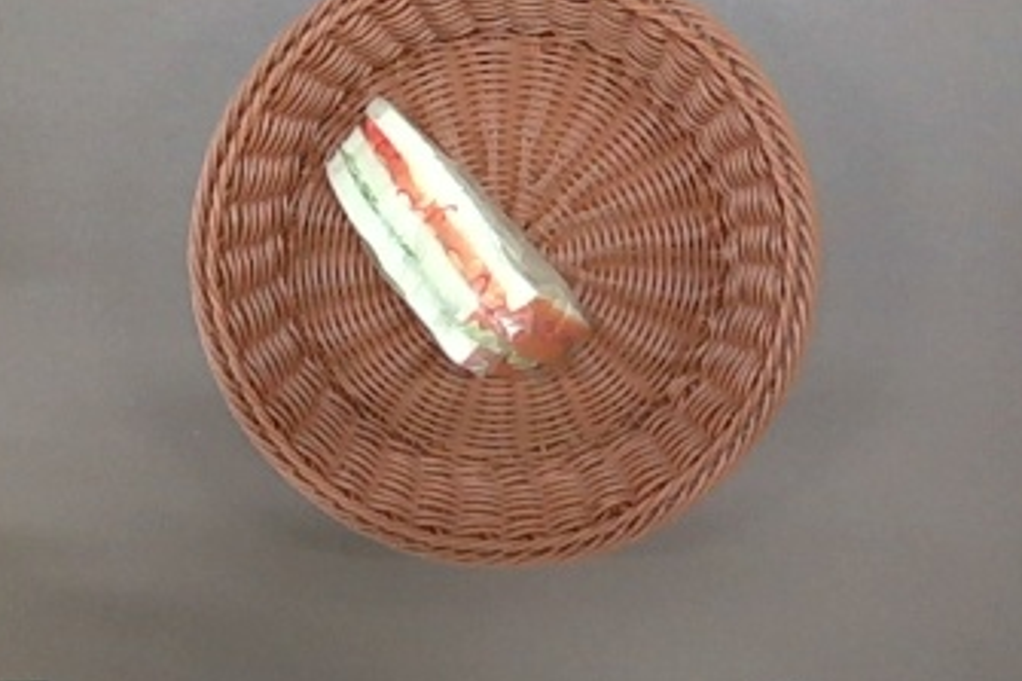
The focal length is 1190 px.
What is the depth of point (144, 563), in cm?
63.4
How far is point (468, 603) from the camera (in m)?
0.637
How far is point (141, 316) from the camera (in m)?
0.612
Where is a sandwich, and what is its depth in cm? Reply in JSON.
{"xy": [449, 239], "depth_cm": 50.4}
